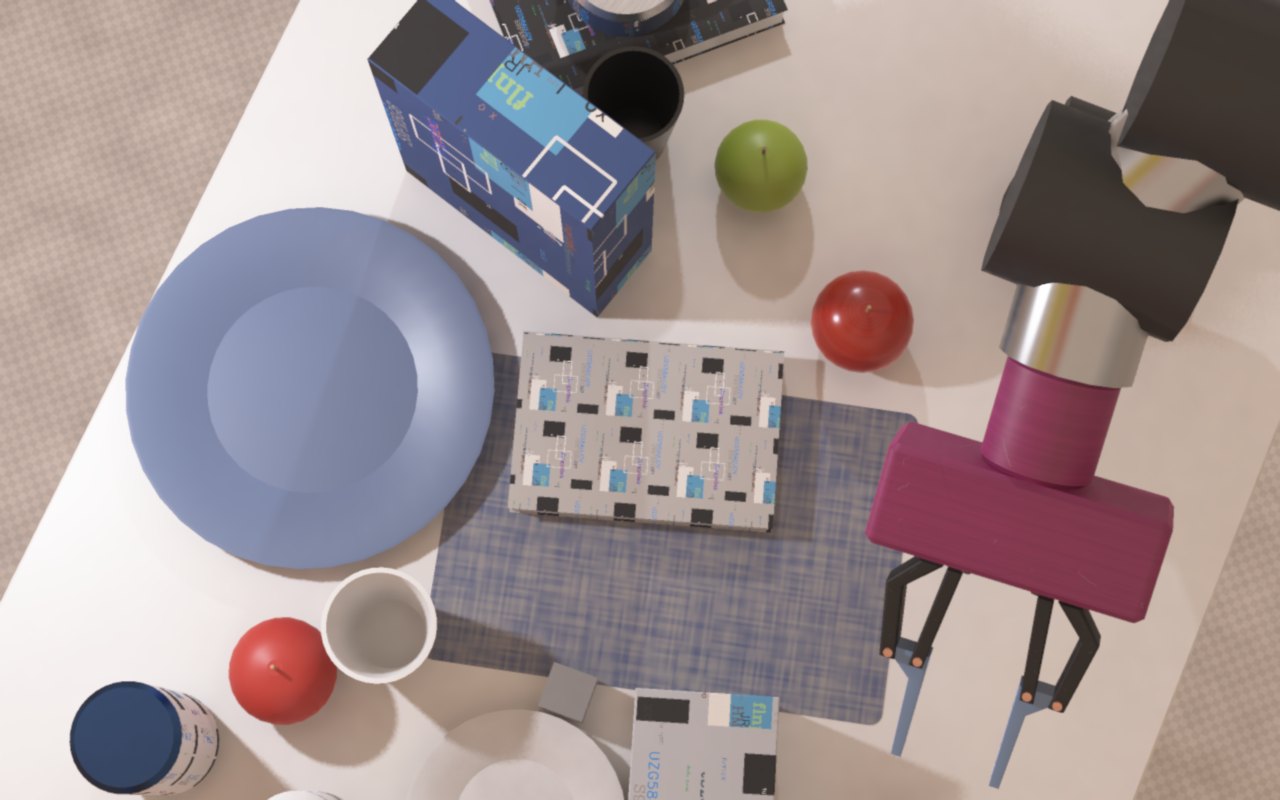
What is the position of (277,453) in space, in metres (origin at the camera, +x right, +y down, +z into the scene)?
(-0.238, 0.035, 1.369)

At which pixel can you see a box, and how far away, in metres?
(517, 150), 1.186 metres

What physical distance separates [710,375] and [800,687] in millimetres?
211

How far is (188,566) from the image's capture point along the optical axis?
1.359 metres

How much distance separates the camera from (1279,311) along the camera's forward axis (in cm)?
139.5

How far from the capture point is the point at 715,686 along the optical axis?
134.6 cm

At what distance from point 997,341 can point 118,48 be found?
1381 millimetres

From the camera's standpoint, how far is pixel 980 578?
136.0 cm

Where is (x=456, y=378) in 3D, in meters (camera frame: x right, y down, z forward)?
(-0.121, -0.014, 1.371)

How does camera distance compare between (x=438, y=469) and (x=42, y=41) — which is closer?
(x=438, y=469)

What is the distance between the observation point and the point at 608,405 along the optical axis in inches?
53.53

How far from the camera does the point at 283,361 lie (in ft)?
4.529

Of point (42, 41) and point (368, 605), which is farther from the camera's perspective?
point (42, 41)

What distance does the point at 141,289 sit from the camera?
2.364 meters

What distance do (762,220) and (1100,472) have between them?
0.919 feet

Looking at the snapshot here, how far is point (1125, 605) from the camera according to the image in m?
0.970

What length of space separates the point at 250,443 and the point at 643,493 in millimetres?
261

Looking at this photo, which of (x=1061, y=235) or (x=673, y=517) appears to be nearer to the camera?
(x=1061, y=235)

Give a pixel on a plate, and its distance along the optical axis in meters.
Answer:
[309, 387], 1.377 meters
